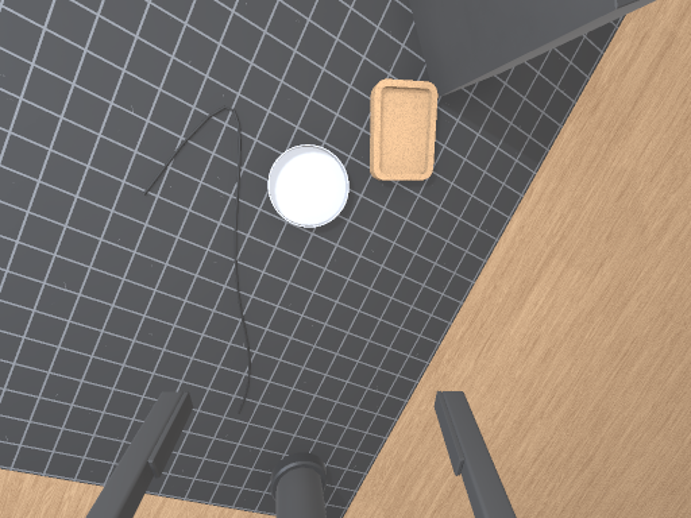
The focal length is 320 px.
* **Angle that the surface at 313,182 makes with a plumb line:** 90 deg
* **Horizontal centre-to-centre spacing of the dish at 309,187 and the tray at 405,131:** 6 inches
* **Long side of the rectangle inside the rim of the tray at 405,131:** 4 inches
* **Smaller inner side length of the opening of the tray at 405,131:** 3 inches
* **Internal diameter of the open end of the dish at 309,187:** 4 inches
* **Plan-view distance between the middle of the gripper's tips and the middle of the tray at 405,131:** 8 inches
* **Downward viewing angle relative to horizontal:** 71 deg
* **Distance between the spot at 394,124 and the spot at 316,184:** 5 inches
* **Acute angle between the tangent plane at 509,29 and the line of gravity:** 0 deg
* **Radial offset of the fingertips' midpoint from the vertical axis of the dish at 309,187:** 3 inches
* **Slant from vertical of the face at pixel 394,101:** 90 deg
